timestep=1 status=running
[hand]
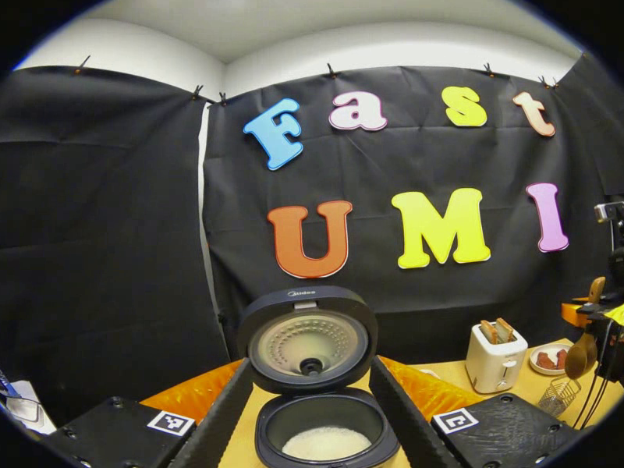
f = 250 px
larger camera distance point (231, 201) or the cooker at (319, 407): Point (231, 201).
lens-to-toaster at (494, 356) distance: 14 inches.
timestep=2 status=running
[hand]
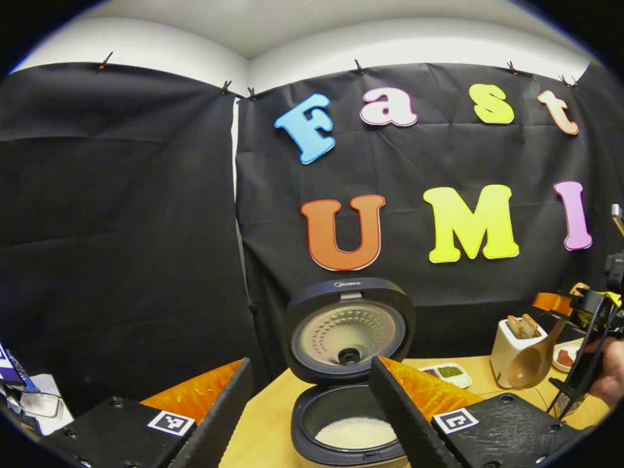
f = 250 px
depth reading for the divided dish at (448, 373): 19 inches.
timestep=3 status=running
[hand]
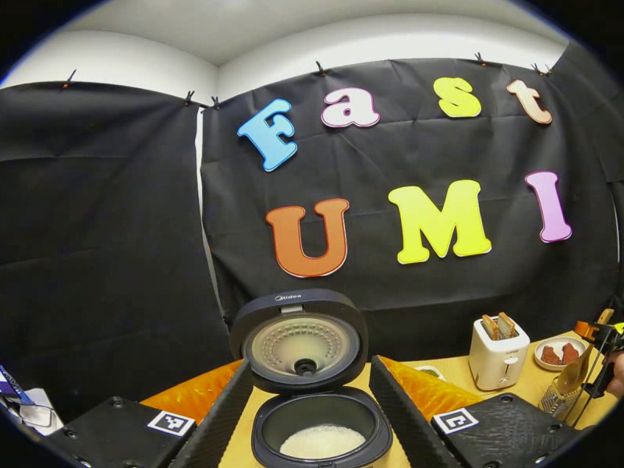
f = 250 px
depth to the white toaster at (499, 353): 14 inches.
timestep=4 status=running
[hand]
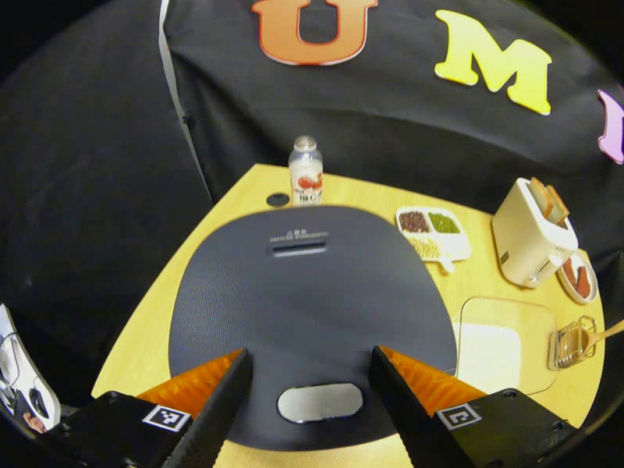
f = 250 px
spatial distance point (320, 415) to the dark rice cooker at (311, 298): 4 inches.
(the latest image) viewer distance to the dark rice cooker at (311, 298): 7 inches.
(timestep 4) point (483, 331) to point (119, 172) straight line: 38 inches.
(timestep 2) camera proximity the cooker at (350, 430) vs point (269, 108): The cooker at (350, 430).
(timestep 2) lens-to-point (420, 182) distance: 31 inches.
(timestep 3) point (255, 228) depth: 38 inches.
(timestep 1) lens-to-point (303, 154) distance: 36 inches.
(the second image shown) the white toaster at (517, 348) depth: 14 inches.
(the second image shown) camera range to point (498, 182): 26 inches.
